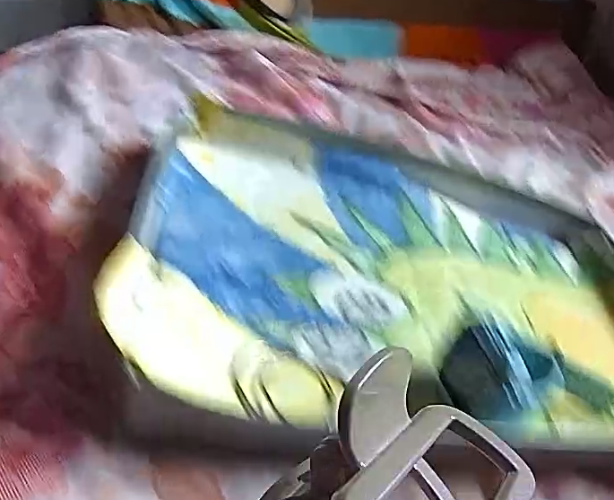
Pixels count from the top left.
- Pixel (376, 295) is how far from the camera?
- Roughly 30.6cm.
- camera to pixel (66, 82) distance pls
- About 45.3cm.
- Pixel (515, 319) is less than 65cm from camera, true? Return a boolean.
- true
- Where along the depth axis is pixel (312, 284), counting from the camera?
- It's 29.9cm away.
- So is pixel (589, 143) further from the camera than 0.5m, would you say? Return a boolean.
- true
